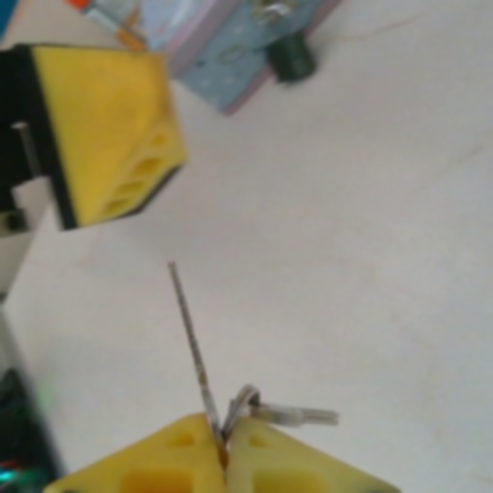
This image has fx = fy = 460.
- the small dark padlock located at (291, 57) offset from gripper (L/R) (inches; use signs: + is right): 1.9
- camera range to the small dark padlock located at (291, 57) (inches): 12.8
